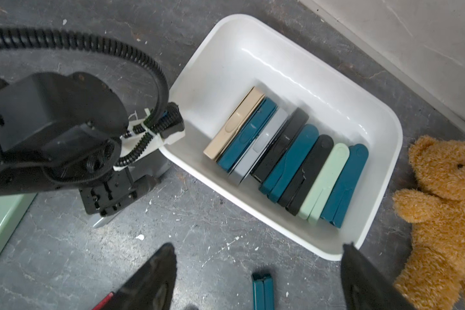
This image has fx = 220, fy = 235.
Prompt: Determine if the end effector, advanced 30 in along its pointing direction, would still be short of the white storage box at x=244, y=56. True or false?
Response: False

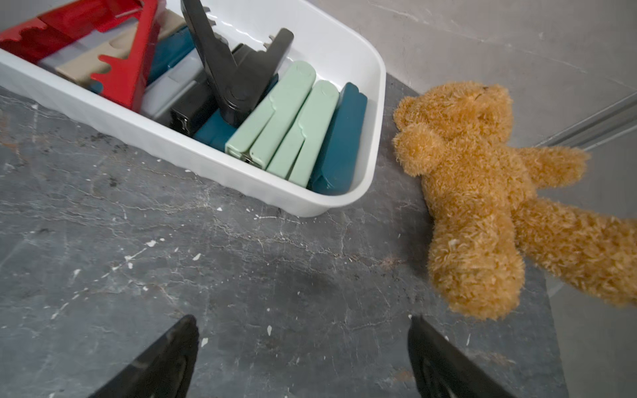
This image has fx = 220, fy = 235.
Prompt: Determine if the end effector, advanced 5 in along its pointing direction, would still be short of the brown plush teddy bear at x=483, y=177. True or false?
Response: True

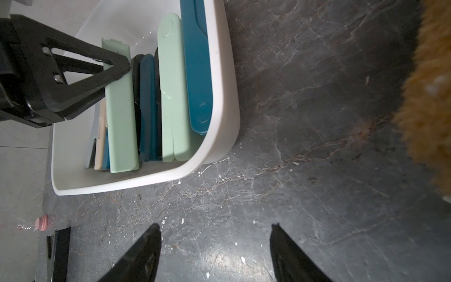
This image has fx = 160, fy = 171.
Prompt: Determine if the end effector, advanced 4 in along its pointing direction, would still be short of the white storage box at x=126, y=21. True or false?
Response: True

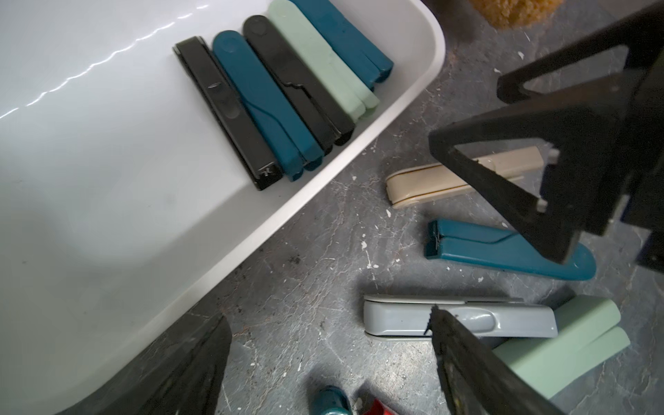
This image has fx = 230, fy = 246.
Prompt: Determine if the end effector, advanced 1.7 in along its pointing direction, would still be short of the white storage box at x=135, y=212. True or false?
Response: True

